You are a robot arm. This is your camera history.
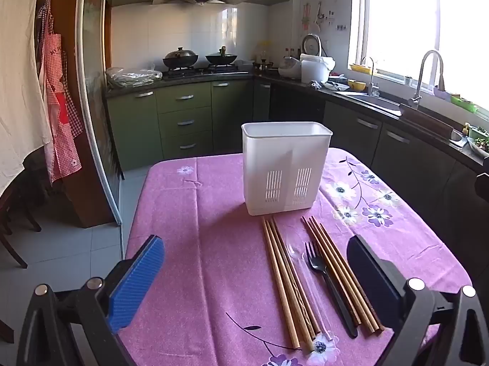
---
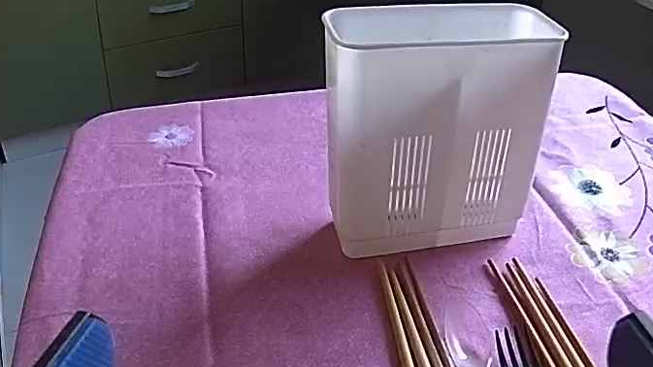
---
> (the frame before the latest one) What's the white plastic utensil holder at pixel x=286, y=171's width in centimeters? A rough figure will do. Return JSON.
{"result_cm": 14}
